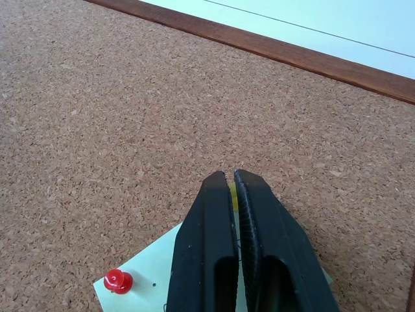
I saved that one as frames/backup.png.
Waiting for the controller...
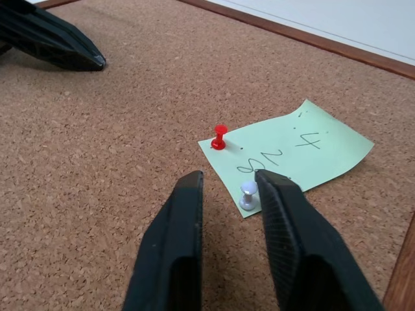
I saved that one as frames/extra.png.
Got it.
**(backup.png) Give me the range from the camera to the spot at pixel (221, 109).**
Maybe 14.1 centimetres.

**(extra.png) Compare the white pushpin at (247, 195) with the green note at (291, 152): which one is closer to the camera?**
Closer: the white pushpin

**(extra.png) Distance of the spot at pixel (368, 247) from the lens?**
Its depth is about 10.2 centimetres.

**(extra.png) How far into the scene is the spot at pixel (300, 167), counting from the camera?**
12.7 centimetres, roughly.

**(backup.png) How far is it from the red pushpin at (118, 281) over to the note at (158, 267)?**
I get 1.7 centimetres.

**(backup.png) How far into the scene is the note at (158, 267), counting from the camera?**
9.9 centimetres or so.

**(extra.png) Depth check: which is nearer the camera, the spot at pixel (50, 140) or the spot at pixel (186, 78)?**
That would be the spot at pixel (50, 140).

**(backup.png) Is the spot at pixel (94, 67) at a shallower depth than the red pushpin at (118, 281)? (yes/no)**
no

